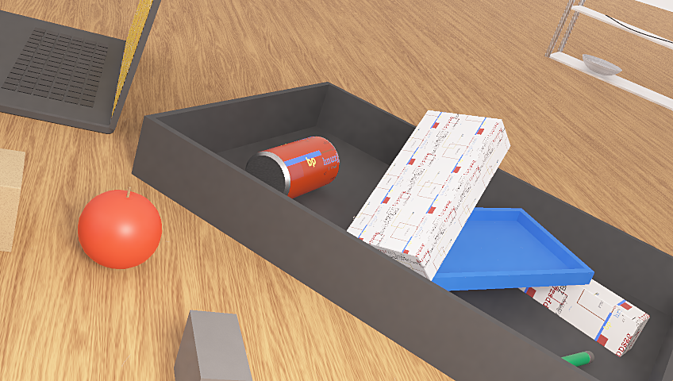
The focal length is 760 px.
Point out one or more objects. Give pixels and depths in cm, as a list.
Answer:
- laptop [69, 70]: 106.9 cm

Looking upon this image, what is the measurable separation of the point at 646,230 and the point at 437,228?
0.661 meters

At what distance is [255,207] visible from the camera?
80.1 centimetres

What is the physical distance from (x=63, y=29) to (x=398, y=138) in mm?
562

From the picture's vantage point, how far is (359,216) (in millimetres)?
804

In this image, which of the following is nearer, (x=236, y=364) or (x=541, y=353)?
(x=236, y=364)

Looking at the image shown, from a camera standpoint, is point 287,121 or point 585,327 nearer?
point 585,327

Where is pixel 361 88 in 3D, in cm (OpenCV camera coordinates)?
(4.9, -19.8, 147.9)

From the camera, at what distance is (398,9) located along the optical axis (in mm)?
2343

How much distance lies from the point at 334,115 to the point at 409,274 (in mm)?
507

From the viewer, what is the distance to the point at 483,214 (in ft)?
3.101

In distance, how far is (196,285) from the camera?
2.391 ft

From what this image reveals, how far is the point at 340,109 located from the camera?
1.178 meters

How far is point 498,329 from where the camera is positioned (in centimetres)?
68.9

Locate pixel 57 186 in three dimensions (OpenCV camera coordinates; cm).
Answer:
(-29.6, -0.4, 80.8)

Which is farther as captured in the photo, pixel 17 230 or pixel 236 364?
pixel 17 230

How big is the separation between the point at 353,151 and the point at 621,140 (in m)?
0.876

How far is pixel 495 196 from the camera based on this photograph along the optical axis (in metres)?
1.079
